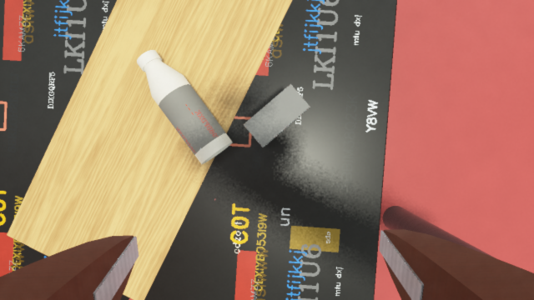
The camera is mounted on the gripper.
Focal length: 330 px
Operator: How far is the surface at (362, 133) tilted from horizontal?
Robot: 0 degrees
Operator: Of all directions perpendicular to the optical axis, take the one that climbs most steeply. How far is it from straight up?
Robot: 88 degrees
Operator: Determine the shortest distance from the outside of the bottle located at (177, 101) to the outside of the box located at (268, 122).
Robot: 0.030 m
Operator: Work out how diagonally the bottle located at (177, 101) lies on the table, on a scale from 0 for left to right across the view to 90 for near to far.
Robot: 54 degrees
